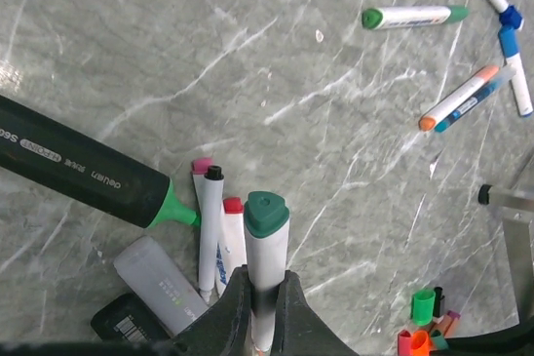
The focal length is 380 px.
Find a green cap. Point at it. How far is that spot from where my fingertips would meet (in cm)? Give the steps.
Where the fingertips would meet: pixel (272, 279), depth: about 14.9 cm
Green cap: pixel (267, 214), depth: about 10.2 cm
Ahead = object depth - fingertip depth = 10.2 - 14.9 = -4.7 cm
Right of the fingertips: about 0.1 cm
Down from the fingertips: about -2.3 cm
Straight-line distance = sqrt(ahead^2 + right^2 + down^2) = sqrt((-4.7)^2 + 0.1^2 + (-2.3)^2) = 5.2 cm
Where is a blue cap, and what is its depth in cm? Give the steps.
Position in the image: (506, 33)
Edge pixels: (505, 25), (511, 56)
Apparent span = sqrt((511 - 505)^2 + (56 - 25)^2) = 32 px
True span: about 3.0 cm
Distance = focal length * true span / apparent span = 380 * 3.0 / 32 = 35.6 cm
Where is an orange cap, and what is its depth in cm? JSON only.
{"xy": [421, 342], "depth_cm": 39.8}
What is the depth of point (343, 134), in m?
0.268
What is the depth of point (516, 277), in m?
0.495
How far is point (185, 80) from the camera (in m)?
0.189
